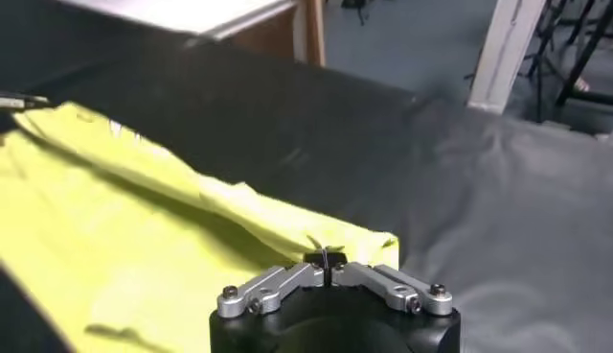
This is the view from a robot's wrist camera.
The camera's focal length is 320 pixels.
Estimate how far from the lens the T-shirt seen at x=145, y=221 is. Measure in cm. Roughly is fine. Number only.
35
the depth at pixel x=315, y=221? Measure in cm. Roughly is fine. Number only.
28
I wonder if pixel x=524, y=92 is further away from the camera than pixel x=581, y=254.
yes
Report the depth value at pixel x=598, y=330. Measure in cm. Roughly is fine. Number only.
25
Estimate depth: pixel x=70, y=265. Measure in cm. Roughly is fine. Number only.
32
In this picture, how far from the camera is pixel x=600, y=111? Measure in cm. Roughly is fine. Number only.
173
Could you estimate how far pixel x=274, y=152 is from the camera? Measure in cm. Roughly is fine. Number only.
44
